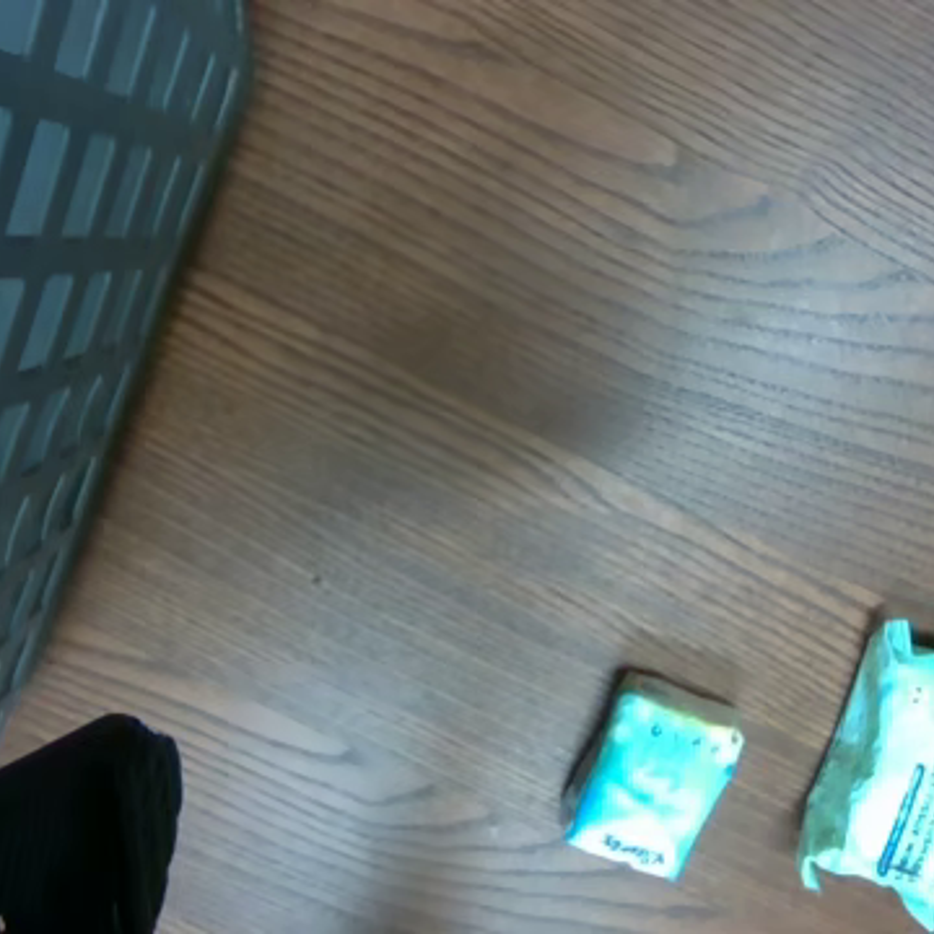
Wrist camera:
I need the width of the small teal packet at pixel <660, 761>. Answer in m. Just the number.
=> 0.055
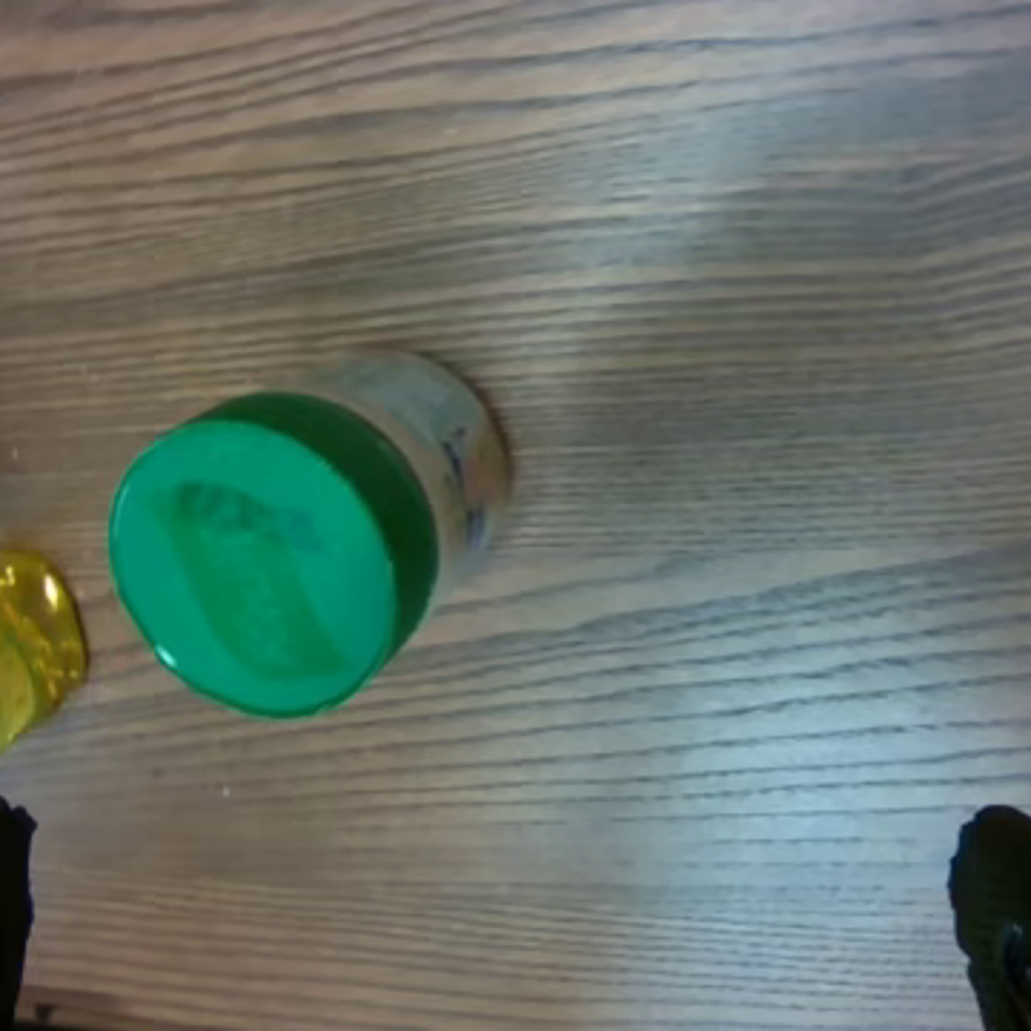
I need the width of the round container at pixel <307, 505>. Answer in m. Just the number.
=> 0.058
